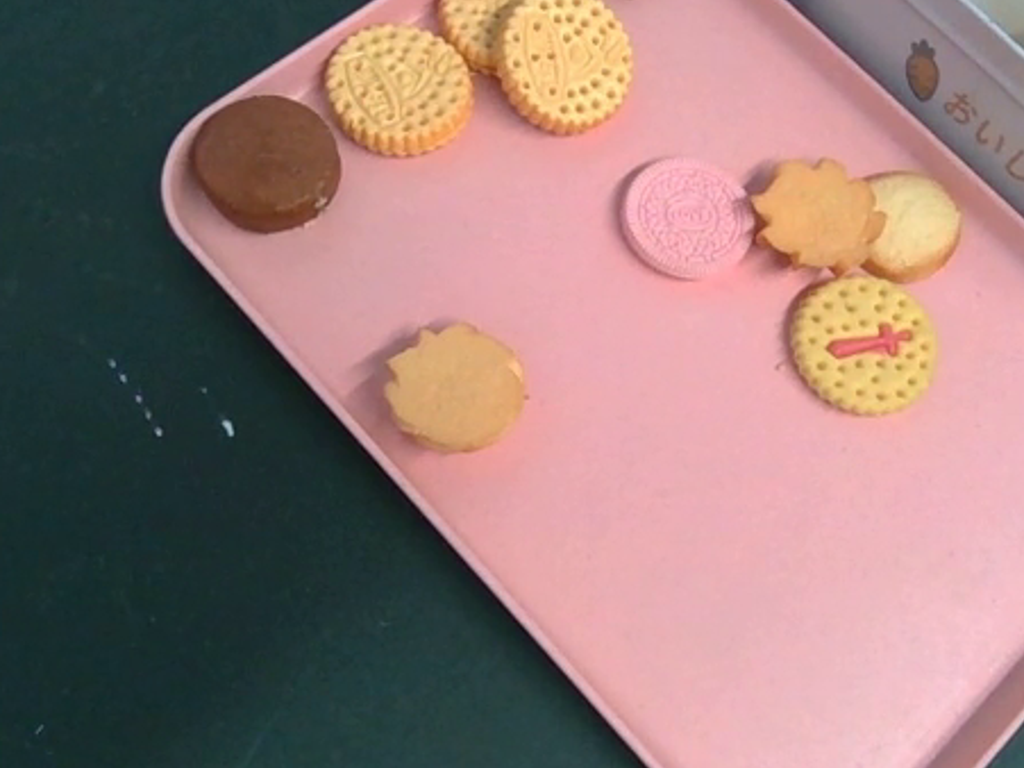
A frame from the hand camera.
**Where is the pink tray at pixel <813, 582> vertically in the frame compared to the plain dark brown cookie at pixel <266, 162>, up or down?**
Down

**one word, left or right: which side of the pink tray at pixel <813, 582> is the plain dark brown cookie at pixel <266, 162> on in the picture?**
Left

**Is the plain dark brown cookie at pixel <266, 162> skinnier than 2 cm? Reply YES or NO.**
NO

